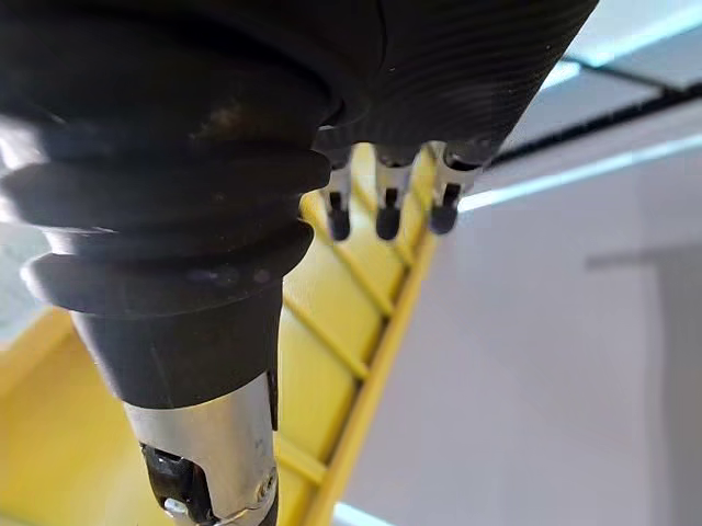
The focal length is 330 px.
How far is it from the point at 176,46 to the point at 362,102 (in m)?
0.042

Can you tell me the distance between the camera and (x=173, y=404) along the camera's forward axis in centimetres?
6.9

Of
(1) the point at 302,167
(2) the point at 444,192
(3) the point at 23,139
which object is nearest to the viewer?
(3) the point at 23,139

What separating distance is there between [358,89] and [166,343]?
6.4cm

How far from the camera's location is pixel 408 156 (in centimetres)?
12.3

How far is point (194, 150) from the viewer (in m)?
0.050

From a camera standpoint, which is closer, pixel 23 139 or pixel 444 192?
pixel 23 139

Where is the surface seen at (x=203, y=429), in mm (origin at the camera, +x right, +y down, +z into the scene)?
(-30, 34, 73)

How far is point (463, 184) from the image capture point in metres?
0.146

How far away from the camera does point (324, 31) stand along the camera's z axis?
0.053 metres

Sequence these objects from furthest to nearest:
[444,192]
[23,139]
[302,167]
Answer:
[444,192]
[302,167]
[23,139]

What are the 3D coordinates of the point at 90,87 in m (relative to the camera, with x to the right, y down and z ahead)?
(-0.030, -0.023, 0.040)

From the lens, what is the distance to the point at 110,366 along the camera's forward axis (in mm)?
62

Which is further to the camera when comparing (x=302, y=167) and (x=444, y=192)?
(x=444, y=192)

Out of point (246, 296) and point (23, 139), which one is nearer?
point (23, 139)

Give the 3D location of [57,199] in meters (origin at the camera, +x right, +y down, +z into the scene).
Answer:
(-0.041, -0.011, 0.048)

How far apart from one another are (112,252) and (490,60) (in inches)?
3.33

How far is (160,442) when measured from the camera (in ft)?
0.231

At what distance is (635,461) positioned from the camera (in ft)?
1.870

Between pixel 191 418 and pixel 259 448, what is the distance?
0.021 m

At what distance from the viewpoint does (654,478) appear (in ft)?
1.775

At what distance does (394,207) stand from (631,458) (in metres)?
0.729
